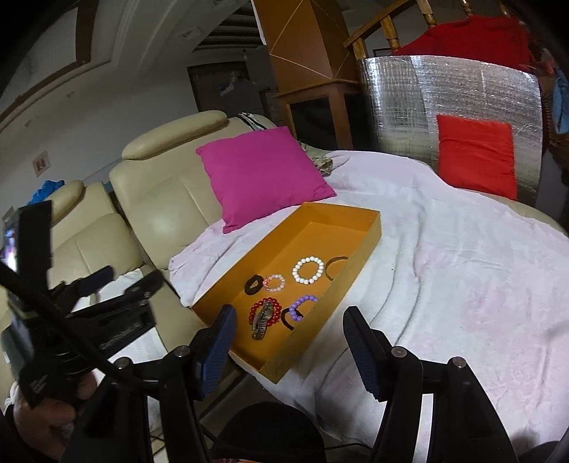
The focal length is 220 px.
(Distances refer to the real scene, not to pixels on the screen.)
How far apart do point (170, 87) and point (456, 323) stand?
4850 millimetres

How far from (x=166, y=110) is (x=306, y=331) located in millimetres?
4510

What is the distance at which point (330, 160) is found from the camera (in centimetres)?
75.8

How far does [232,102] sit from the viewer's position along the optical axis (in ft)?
11.946

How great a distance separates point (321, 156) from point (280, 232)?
1.547ft

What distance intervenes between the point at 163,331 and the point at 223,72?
5.092 metres

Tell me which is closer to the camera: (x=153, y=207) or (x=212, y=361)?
(x=212, y=361)

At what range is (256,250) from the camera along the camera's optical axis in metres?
0.451

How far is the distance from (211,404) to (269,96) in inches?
195.21

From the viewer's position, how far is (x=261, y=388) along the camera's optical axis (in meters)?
0.607

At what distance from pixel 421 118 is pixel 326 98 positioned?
1.629ft

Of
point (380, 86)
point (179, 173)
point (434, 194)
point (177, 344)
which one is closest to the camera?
point (177, 344)

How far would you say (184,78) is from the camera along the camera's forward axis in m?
2.960

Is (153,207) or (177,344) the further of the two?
(153,207)

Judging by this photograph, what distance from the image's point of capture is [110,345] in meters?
0.093

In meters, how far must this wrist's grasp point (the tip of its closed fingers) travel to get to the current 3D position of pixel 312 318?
0.173

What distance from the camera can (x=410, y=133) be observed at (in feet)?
2.950

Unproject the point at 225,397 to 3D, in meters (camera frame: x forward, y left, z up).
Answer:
(0.588, 0.206, -0.481)

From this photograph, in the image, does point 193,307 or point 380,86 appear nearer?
point 193,307

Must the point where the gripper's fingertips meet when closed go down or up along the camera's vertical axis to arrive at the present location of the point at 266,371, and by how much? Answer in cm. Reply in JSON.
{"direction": "down", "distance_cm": 11.3}

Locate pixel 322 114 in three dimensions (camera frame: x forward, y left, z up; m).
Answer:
(0.978, -0.182, 0.717)

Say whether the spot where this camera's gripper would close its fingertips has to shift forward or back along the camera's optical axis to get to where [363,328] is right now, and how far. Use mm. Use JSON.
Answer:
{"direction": "back", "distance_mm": 33}

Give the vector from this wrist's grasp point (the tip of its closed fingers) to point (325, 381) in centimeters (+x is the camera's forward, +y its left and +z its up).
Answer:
(13.5, -5.1, -14.4)

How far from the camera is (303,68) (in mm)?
845

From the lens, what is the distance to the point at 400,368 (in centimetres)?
6.6

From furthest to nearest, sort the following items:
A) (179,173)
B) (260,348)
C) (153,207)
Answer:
(179,173) → (153,207) → (260,348)

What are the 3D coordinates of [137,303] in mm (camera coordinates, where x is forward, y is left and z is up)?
(123, 104, -36)
